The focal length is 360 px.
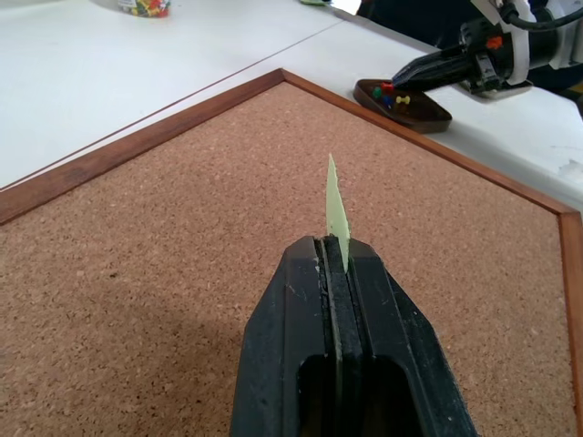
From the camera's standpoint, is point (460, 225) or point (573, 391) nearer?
point (573, 391)

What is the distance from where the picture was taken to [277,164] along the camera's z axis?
0.243 m

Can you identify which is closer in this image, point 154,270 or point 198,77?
point 154,270

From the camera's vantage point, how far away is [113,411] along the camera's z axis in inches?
4.73

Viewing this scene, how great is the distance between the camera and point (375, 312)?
2.49 inches

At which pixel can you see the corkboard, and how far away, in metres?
[182, 228], 0.184 metres

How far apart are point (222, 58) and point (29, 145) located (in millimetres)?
214

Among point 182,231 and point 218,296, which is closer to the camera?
point 218,296

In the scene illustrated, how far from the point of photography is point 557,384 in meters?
0.168

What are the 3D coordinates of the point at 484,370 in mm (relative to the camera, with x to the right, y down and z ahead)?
(90, 70, 164)

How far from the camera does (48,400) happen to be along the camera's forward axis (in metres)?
0.118

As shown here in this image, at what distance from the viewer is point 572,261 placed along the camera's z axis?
24.4 cm

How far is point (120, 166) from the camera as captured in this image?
0.207m

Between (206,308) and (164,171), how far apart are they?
0.096 m

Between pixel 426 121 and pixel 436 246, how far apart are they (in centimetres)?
17.3

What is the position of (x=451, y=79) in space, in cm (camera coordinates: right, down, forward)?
(16.1, -14.2, 35.6)

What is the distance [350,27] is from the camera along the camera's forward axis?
1.884 ft

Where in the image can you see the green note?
[334, 210]

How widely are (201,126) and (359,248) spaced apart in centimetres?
20.7
